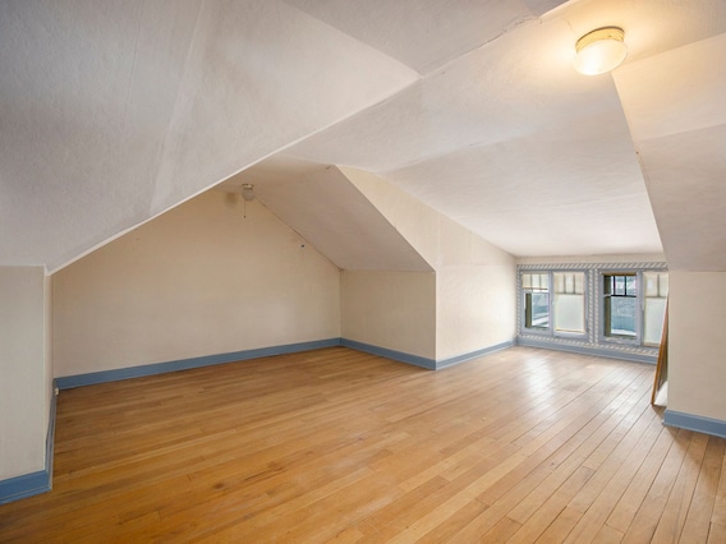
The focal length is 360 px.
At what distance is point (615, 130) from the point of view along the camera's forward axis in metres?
2.49

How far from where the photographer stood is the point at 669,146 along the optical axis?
6.92ft

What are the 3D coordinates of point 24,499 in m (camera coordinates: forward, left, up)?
(2.31, 2.06, -1.40)

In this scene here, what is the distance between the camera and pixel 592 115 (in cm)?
237

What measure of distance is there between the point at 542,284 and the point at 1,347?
6699mm

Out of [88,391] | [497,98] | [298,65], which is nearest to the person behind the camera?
[298,65]

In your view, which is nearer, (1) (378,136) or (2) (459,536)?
(2) (459,536)

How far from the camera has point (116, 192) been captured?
195 centimetres

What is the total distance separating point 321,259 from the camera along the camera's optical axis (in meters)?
6.41

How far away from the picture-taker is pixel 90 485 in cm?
243

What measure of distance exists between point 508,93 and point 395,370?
3.71 meters

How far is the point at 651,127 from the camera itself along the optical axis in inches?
79.7

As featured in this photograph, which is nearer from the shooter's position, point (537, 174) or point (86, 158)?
point (86, 158)

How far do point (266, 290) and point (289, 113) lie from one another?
428 centimetres

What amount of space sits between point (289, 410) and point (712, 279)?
399 centimetres

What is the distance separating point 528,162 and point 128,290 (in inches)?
191

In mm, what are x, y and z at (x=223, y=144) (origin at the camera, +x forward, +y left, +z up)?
(1880, 711, 651)

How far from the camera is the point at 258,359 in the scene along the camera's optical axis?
5.61m

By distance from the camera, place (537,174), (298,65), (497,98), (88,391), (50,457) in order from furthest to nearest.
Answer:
(88,391) > (537,174) > (50,457) > (497,98) > (298,65)

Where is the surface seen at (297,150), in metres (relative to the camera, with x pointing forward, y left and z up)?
(3.31, 0.59, 1.11)

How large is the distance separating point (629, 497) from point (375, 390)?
252cm

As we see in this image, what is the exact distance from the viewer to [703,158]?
6.93 feet
